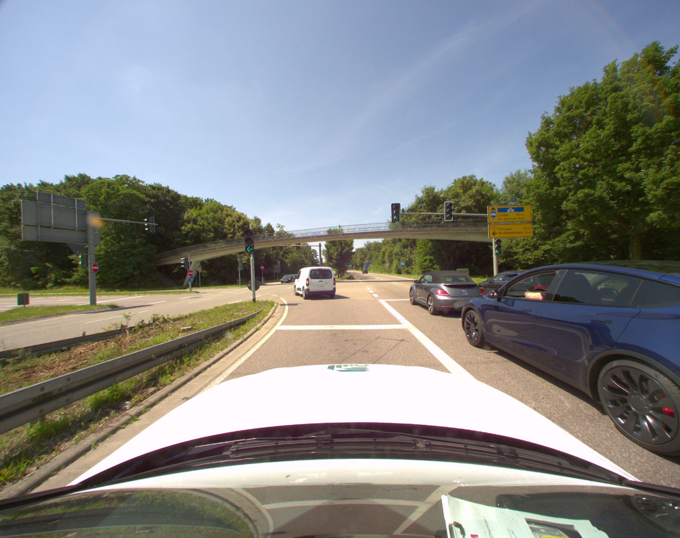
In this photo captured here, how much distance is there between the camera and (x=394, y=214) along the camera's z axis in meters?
18.3

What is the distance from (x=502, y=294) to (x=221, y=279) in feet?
163

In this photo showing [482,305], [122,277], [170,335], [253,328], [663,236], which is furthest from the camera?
[122,277]

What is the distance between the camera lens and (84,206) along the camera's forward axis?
1532 cm

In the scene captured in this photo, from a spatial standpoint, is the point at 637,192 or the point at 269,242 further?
the point at 269,242

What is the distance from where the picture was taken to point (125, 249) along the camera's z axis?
129ft

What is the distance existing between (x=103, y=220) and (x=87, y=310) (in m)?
5.72

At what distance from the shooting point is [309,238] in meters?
35.0

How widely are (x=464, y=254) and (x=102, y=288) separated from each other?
59660mm

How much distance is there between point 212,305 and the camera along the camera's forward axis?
1327cm

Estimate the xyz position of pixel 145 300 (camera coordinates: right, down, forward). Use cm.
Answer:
(-1601, 260, 2045)

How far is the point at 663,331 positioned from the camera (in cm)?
207

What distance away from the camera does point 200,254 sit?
41691 mm

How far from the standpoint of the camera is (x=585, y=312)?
108 inches

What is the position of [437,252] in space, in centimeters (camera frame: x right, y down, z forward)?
(1331, -219, 3660)

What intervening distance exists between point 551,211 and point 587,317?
80.9 feet

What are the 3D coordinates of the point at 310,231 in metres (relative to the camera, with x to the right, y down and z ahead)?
(-4.61, -4.79, 34.50)

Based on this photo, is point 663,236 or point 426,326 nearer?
point 426,326

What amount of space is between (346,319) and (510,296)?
4.73 m

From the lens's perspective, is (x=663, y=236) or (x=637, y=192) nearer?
(x=637, y=192)

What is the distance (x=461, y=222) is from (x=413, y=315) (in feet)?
91.1

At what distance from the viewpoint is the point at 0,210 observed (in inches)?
1717

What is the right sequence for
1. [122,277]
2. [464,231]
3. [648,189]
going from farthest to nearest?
[122,277], [464,231], [648,189]
